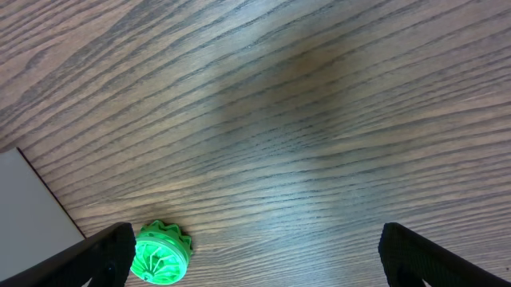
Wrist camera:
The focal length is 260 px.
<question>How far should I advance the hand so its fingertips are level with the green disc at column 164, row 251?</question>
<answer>76 mm</answer>
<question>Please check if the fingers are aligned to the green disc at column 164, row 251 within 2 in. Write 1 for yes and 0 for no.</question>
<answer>0</answer>
